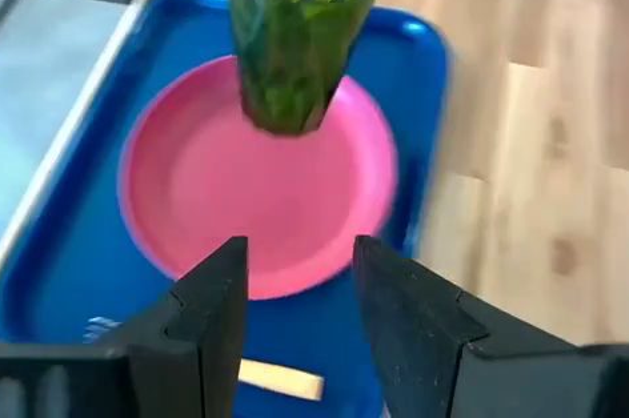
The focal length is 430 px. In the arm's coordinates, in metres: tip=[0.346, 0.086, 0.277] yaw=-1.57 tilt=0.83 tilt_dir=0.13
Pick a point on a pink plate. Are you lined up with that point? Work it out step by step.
Pink plate: at (220, 180)
Going straight down, the gripper lands at: (326, 356)
Offset right in the image ~ -0.095 m
Offset up in the image ~ 0.163 m
Image right, in the arm's axes = (cos(yaw), sin(yaw)) = (cos(-1.57), sin(-1.57)) = (0.001, -1.000)
Image up, in the arm's axes = (-sin(yaw), cos(yaw)) = (1.000, 0.001)
Move = offset right * image right + offset up * image up = -0.095 * (0.001, -1.000) + 0.163 * (1.000, 0.001) = (0.163, 0.095) m
New position = tip + move = (0.346, 0.086) + (0.163, 0.095) = (0.509, 0.181) m
Distance to move = sqrt(0.163**2 + 0.095**2) = 0.189 m
Lined up (within 0.02 m)? 0.189 >= 0.02, so no
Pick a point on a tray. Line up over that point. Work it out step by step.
Tray: at (79, 276)
Going straight down, the gripper lands at: (326, 356)
Offset right in the image ~ -0.232 m
Offset up in the image ~ 0.074 m
Image right, in the arm's axes = (cos(yaw), sin(yaw)) = (cos(-1.57), sin(-1.57)) = (0.001, -1.000)
Image up, in the arm's axes = (-sin(yaw), cos(yaw)) = (1.000, 0.001)
Move = offset right * image right + offset up * image up = -0.232 * (0.001, -1.000) + 0.074 * (1.000, 0.001) = (0.074, 0.232) m
New position = tip + move = (0.346, 0.086) + (0.074, 0.232) = (0.420, 0.318) m
Distance to move = sqrt(0.074**2 + 0.232**2) = 0.244 m
Lined up already (within 0.02 m)? 0.244 >= 0.02, so no
